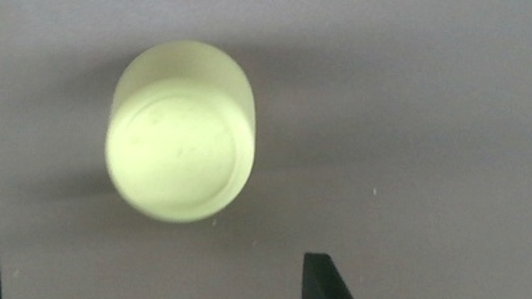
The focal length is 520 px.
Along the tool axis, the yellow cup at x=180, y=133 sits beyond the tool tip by 3.1 centimeters.
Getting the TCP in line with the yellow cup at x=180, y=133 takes 0.7 centimeters to the right and 3.6 centimeters up.
